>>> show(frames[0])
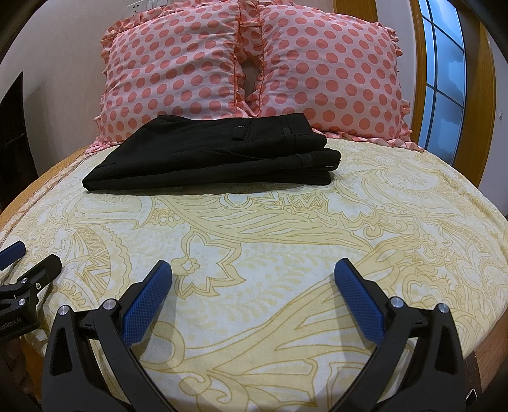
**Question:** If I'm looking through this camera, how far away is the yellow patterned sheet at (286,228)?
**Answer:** 5.9 inches

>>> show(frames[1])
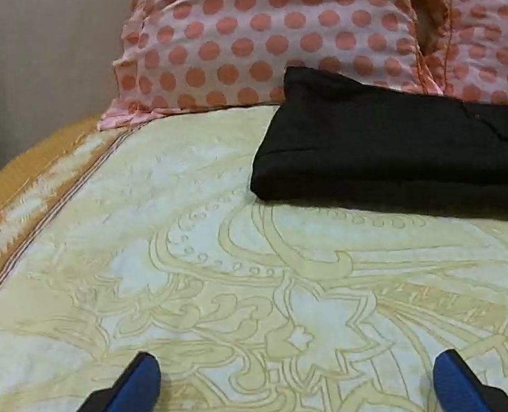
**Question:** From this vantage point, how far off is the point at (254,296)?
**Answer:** 5.6 inches

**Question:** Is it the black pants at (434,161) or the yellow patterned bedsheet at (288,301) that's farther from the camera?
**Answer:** the black pants

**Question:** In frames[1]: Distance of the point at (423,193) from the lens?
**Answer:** 7.4 inches

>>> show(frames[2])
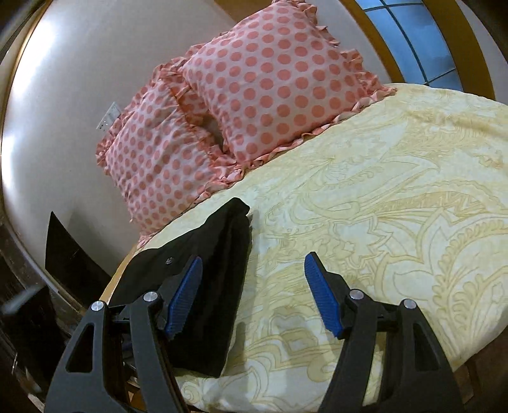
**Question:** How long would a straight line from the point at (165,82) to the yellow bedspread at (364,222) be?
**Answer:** 25.2 inches

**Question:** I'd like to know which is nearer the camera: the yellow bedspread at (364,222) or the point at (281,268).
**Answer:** the yellow bedspread at (364,222)

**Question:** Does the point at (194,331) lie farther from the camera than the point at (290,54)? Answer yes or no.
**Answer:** no

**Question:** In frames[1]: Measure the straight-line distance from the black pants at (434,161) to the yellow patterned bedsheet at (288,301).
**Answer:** 5.1 inches

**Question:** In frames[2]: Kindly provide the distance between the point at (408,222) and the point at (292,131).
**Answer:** 14.0 inches

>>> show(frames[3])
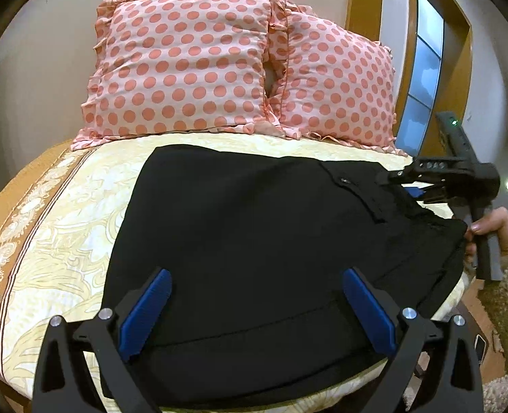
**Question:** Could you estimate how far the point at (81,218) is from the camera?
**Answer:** 6.5 inches

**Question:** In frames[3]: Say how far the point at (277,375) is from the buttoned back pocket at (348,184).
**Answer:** 7.8 inches

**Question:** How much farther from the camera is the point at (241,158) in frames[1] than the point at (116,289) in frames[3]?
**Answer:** 7.1 inches

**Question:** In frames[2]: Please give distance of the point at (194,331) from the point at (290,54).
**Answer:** 19.7 inches

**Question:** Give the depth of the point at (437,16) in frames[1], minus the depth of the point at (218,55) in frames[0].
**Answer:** 3.1 inches

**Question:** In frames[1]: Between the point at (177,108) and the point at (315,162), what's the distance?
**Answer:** 12.8 inches

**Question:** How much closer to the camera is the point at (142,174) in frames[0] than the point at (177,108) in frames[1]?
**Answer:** 10.7 inches

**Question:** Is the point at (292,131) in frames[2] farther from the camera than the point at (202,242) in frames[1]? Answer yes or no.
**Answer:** yes

